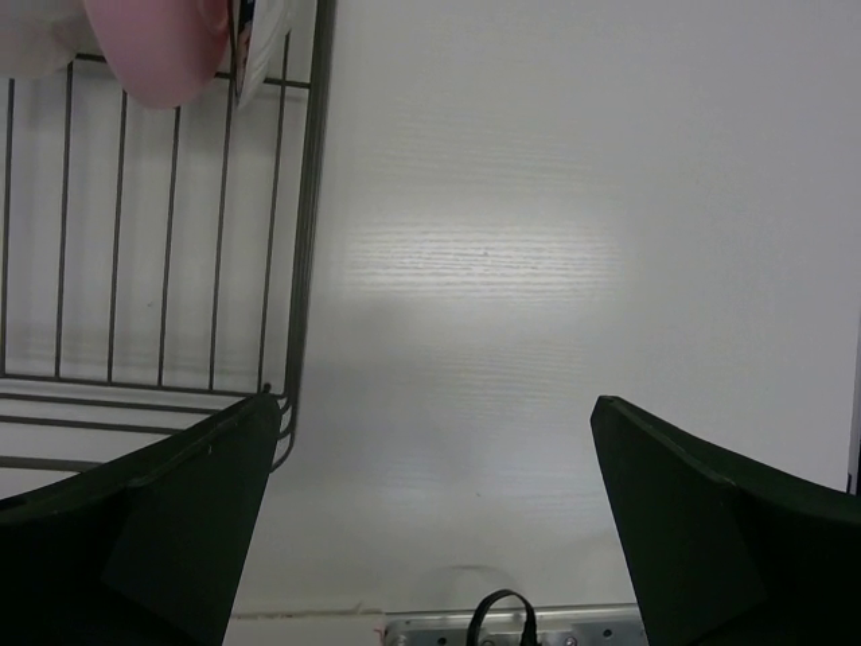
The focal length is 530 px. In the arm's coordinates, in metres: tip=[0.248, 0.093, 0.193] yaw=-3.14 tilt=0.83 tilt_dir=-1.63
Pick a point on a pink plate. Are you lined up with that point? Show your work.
Pink plate: at (163, 46)
Going straight down, the gripper lands at: (412, 352)
Error right in the image ≈ -0.103 m
Error up in the image ≈ 0.133 m
Image right, in the arm's axes = (cos(yaw), sin(yaw)) = (cos(-3.14), sin(-3.14)) = (-1.000, -0.002)
Image up, in the arm's axes = (-sin(yaw), cos(yaw)) = (0.002, -1.000)
Move = error right × image right + error up × image up = -0.103 × (-1.000, -0.002) + 0.133 × (0.002, -1.000) = (0.103, -0.133) m
Target = tip + move = (0.248, 0.093) + (0.103, -0.133) = (0.351, -0.040) m
Length of the move = √(0.103² + (-0.133)²) = 0.168 m
Lined up (within 0.02 m)? 0.168 ≥ 0.02, so no
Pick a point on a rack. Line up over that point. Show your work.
Rack: at (100, 310)
Going straight down, the gripper lands at: (412, 352)
Error right in the image ≈ -0.197 m
Error up in the image ≈ 0.028 m
Image right, in the arm's axes = (cos(yaw), sin(yaw)) = (cos(-3.14), sin(-3.14)) = (-1.000, -0.002)
Image up, in the arm's axes = (-sin(yaw), cos(yaw)) = (0.002, -1.000)
Move = error right × image right + error up × image up = -0.197 × (-1.000, -0.002) + 0.028 × (0.002, -1.000) = (0.197, -0.028) m
Target = tip + move = (0.248, 0.093) + (0.197, -0.028) = (0.445, 0.065) m
Length of the move = √(0.197² + (-0.028)²) = 0.199 m
Lined up before moving (within 0.02 m)? 0.199 ≥ 0.02, so no
